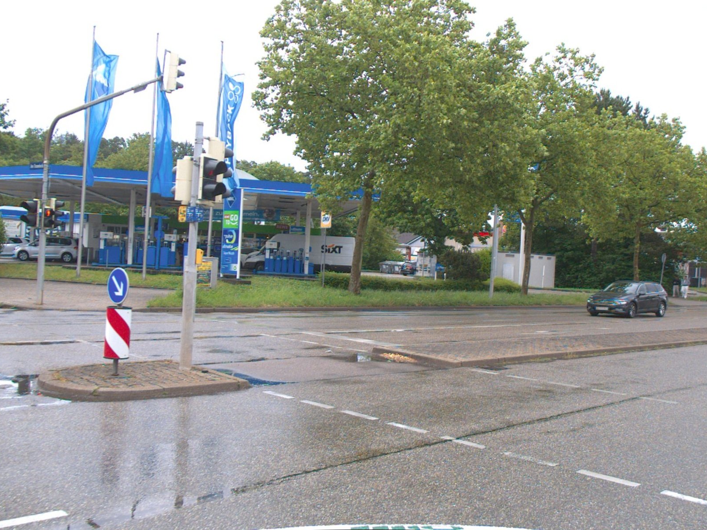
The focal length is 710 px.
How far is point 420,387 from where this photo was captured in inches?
366

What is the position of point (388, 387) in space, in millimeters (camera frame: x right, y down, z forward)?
(456, 1505, 9222)

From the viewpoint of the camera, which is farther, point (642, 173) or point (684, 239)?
point (684, 239)

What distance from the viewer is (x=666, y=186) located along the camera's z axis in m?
47.5

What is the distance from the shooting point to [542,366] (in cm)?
1195

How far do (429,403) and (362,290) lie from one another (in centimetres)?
2101

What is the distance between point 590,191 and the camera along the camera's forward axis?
117 ft

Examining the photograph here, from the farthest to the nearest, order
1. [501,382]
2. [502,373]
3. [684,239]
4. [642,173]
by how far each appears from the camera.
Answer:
[684,239] > [642,173] > [502,373] > [501,382]

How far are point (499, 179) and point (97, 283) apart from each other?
16.4 meters

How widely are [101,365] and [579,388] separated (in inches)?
250

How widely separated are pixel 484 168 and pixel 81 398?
22.6m

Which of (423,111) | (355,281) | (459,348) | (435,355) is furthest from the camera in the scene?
(355,281)

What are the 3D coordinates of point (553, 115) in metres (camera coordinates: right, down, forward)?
(9.12, -6.47, 32.21)

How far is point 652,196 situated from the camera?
141ft

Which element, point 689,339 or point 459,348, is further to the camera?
point 689,339

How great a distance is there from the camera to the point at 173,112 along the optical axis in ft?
106

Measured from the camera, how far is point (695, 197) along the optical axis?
42.7m

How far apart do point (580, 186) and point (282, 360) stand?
27594 millimetres

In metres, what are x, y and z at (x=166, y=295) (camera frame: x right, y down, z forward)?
(-6.36, 0.99, 24.48)

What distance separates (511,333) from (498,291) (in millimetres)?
19565

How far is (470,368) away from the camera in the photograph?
1139cm

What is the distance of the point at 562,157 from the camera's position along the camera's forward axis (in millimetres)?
34353

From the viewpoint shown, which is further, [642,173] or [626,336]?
[642,173]
